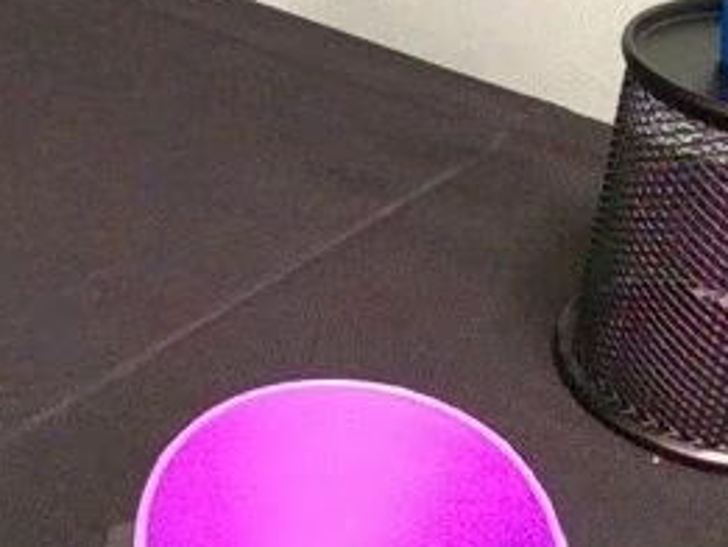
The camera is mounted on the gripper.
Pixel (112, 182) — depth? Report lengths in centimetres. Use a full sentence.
As far as I can tell, pixel (112, 182) is 39.7 cm from the camera.
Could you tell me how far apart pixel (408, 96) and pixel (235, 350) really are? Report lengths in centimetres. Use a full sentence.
The direct distance between pixel (408, 96) and pixel (235, 350) works out to 19.5 cm.
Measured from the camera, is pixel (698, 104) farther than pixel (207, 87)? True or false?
False.
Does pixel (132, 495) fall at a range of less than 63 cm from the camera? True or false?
True.
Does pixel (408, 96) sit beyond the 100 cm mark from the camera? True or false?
False.
